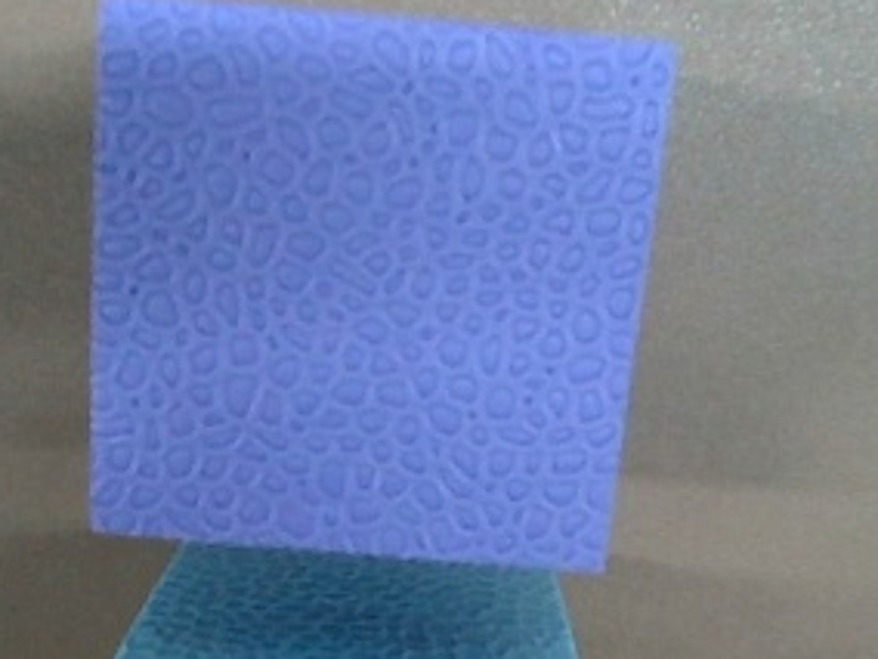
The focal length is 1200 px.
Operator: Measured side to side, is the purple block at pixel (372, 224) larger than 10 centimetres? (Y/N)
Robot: N
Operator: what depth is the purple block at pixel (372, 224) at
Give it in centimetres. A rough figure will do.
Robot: 12 centimetres
